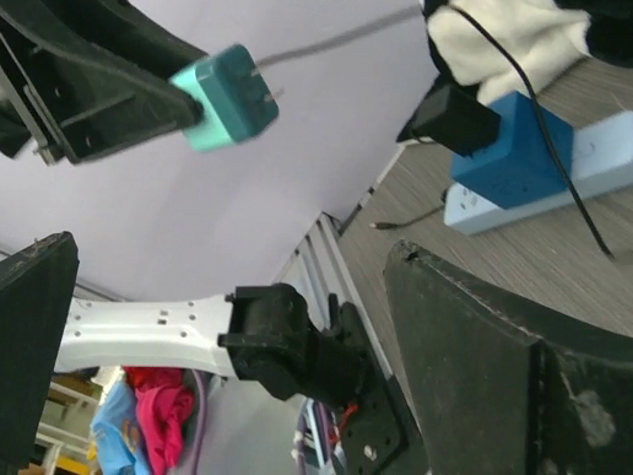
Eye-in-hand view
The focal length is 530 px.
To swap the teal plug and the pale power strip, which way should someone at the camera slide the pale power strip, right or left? left
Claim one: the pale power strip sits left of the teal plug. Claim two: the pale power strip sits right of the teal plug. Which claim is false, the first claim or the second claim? the first claim
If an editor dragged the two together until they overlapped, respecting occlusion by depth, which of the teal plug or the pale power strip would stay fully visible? the teal plug
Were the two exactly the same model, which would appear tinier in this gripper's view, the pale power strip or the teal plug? the pale power strip
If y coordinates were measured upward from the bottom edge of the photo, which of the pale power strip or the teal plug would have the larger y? the teal plug
